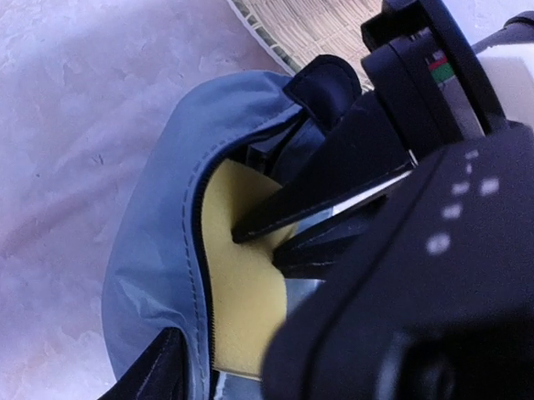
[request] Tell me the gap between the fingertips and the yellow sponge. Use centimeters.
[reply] I estimate 2.9 centimetres.
